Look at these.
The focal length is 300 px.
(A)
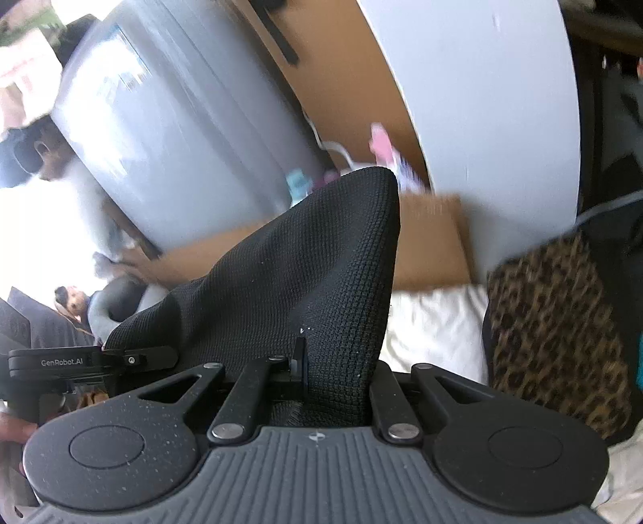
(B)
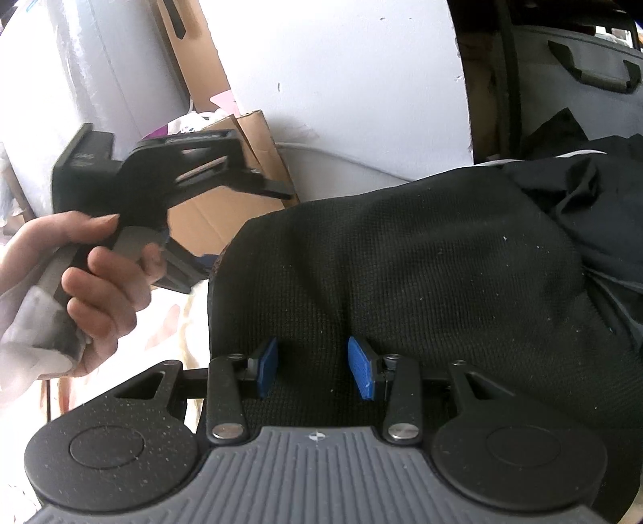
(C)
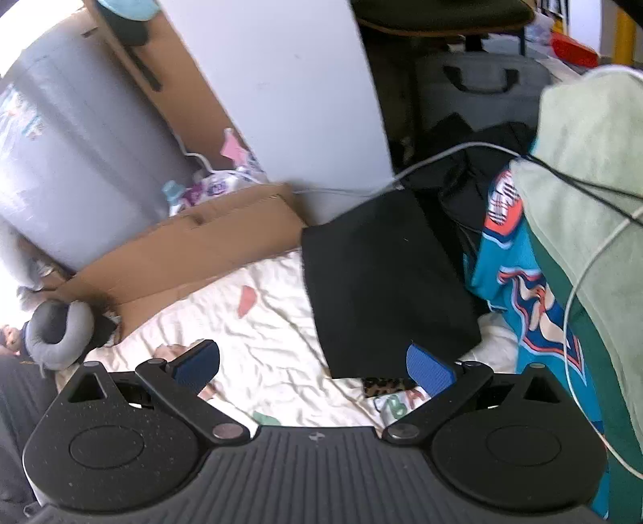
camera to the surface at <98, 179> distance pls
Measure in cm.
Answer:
51.4 centimetres
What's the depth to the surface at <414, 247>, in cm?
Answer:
51.6 centimetres
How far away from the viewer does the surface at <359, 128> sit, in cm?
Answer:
48.3 centimetres
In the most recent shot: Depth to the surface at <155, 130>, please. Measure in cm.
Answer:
67.3 centimetres
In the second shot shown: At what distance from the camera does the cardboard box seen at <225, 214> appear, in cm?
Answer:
33.1 centimetres
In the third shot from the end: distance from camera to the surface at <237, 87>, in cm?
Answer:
51.2 centimetres
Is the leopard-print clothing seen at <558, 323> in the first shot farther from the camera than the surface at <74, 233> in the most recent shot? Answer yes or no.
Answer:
No
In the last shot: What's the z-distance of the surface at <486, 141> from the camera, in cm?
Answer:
56.6 centimetres
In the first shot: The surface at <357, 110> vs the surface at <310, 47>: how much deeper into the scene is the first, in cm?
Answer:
9.5 centimetres
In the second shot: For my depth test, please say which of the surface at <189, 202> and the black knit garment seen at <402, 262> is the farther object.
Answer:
The surface at <189, 202>
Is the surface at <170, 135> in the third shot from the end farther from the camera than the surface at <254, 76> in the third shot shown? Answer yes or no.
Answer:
Yes
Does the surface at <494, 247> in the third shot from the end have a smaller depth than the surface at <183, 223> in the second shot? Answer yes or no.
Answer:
No
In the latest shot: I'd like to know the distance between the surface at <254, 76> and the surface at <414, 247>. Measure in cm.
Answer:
39.3 centimetres
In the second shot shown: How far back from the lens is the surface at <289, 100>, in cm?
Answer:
26.4 centimetres
